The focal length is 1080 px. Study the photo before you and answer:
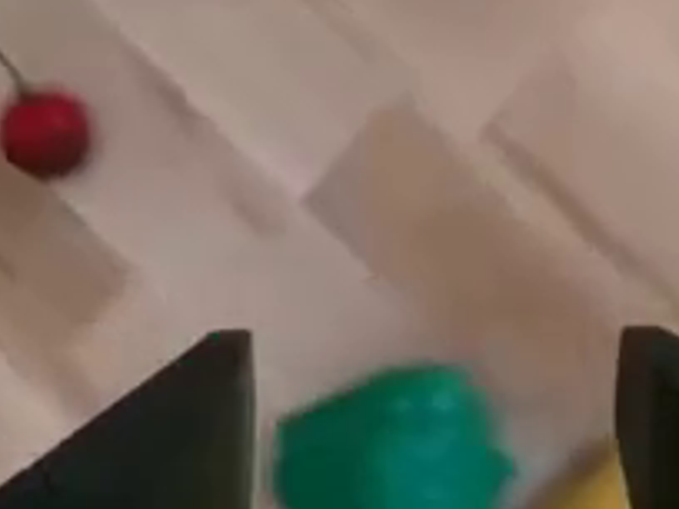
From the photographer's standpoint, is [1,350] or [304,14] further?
[1,350]

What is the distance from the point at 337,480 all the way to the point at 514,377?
0.179ft

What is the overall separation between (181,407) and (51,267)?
8.46 inches

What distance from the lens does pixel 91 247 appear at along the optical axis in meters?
0.289

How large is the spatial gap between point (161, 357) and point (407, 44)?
103 mm

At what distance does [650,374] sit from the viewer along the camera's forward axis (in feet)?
0.314

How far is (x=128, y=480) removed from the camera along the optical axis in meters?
0.073

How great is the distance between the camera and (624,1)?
0.258 m

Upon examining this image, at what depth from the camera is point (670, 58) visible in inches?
10.11

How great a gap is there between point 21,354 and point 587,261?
0.496 ft

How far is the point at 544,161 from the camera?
26.4 centimetres

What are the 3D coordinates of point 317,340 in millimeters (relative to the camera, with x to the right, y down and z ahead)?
(-5, 22, 278)

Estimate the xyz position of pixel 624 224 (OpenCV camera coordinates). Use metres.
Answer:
(0.069, -0.007, 0.261)

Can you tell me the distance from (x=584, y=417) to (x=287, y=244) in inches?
3.34

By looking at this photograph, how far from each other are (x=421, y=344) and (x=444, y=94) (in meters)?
0.062

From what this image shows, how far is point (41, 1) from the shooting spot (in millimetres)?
288

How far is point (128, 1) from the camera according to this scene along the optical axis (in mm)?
283

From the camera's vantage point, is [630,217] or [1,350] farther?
[1,350]

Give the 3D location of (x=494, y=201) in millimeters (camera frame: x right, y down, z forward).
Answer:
(38, -13, 267)

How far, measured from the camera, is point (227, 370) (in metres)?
0.095
